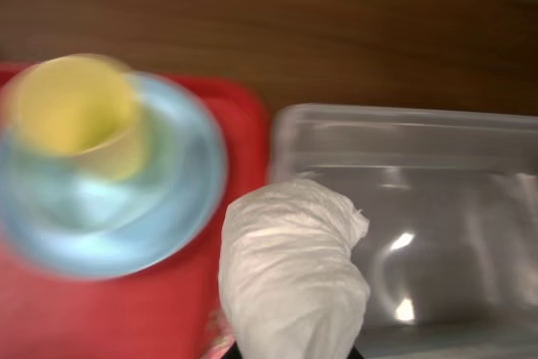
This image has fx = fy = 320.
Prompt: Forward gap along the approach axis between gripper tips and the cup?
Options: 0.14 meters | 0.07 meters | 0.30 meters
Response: 0.14 meters

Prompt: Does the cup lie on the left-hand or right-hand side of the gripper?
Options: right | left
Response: left

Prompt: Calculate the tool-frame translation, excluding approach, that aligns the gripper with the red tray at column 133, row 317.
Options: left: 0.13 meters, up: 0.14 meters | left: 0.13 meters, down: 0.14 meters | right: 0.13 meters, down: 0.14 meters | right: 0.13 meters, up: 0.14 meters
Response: left: 0.13 meters, down: 0.14 meters

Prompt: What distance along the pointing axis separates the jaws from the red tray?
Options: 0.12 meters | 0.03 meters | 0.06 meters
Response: 0.12 meters

